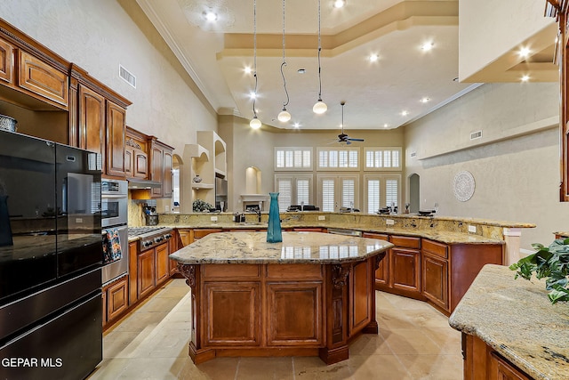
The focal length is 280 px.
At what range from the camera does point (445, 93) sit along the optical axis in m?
6.68

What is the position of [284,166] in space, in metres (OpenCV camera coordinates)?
(-0.02, -0.89, 10.84)

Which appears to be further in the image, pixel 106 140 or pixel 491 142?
pixel 491 142

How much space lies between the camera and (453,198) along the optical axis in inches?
290

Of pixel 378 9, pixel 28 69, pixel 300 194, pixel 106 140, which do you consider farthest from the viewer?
pixel 300 194

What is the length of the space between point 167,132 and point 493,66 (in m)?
5.05

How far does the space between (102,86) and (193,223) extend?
3268 millimetres

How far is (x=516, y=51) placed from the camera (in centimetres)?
254

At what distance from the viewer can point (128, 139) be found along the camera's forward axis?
11.8ft

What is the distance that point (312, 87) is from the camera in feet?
20.6

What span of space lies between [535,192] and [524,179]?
1.14ft

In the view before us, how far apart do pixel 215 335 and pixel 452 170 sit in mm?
7387

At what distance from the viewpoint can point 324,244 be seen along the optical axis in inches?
111

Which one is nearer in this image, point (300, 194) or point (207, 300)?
point (207, 300)

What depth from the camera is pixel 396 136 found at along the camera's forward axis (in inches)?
428

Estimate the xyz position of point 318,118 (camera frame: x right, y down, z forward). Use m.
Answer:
(1.09, -2.27, 9.01)

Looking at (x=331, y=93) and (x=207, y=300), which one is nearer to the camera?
(x=207, y=300)

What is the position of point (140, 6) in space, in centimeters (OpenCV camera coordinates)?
(-221, -281, 434)

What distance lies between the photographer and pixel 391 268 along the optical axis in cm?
403

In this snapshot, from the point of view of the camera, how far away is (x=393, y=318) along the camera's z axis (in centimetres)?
330

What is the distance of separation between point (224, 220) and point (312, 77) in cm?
339

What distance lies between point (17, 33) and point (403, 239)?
427 cm

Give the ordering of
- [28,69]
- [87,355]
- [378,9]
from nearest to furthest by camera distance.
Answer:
[28,69] < [87,355] < [378,9]
